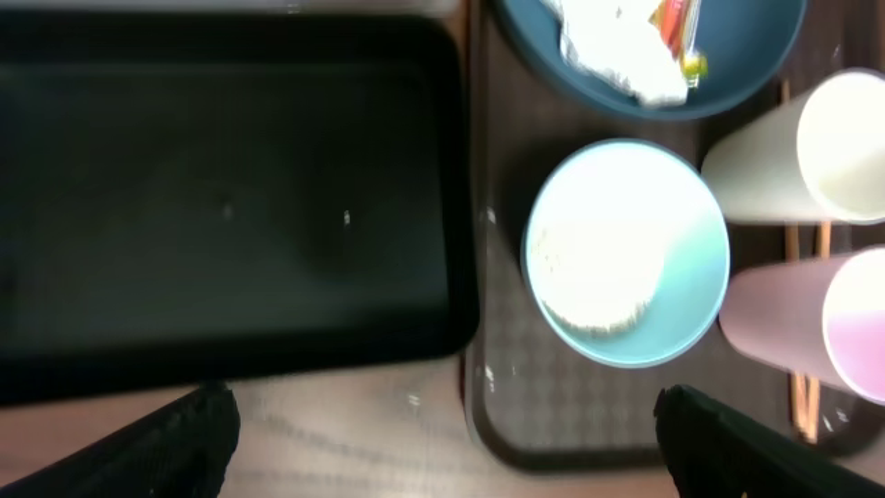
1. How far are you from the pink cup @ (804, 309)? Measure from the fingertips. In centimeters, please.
Around 22.8 centimeters.
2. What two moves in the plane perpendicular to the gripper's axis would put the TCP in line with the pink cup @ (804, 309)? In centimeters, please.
18.5 centimeters to the right / 5.6 centimeters down.
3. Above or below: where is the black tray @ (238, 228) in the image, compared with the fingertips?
Above.
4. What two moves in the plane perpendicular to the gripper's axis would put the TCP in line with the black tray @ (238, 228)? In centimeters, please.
11.7 centimeters to the left / 2.9 centimeters down.
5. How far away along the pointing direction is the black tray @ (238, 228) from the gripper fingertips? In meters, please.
Around 0.162 meters.
